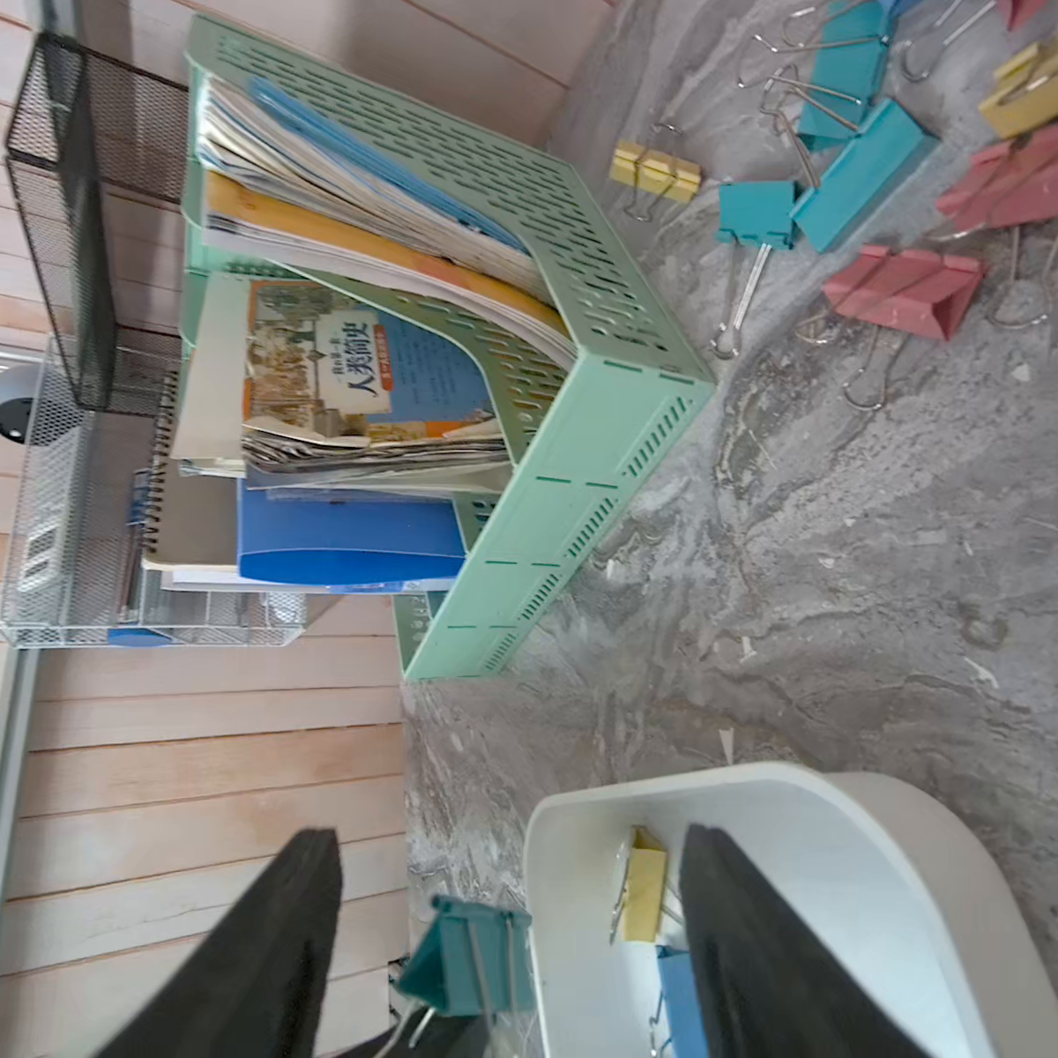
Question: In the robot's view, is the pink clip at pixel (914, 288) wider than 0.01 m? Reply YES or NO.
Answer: YES.

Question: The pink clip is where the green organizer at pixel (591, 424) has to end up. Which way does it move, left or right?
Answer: Right.

